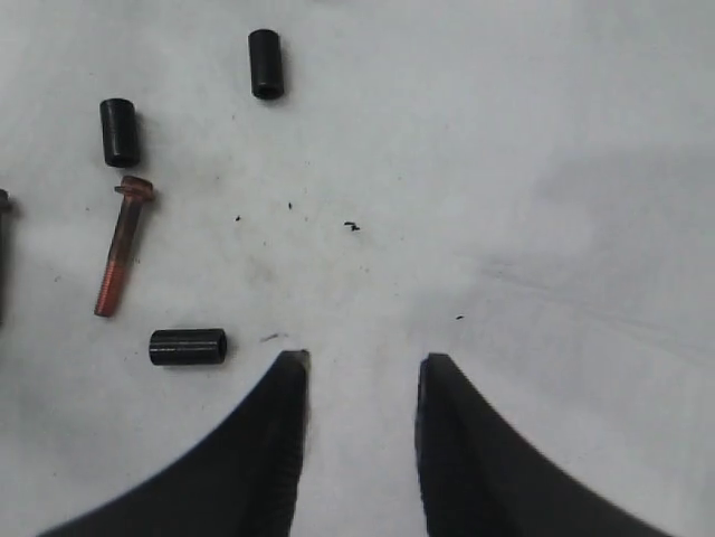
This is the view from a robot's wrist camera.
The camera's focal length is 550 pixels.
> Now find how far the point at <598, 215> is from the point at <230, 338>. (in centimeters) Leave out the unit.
20.6
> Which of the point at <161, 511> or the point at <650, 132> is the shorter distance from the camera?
point at <161, 511>
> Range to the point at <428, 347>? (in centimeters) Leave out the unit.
28.5
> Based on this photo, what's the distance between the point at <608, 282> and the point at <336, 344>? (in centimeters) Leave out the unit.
14.5
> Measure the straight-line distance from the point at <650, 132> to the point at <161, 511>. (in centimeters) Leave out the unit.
31.2
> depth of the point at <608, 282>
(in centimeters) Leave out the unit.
28.8
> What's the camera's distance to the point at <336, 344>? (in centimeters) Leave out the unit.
28.8
